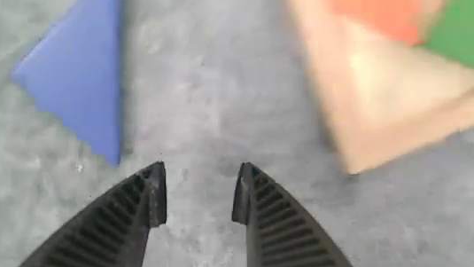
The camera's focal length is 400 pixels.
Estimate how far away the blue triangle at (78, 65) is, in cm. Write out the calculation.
Actual size: about 3.6 cm
Edges: (17, 64), (121, 66)
Apparent size = sqrt((121 - 17)^2 + (66 - 64)^2) = 104 px
Depth = focal length * actual size / apparent size = 400 * 3.6 / 104 = 13.8 cm
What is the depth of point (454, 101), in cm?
16.3
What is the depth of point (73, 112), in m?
0.148
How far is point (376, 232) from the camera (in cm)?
18.0
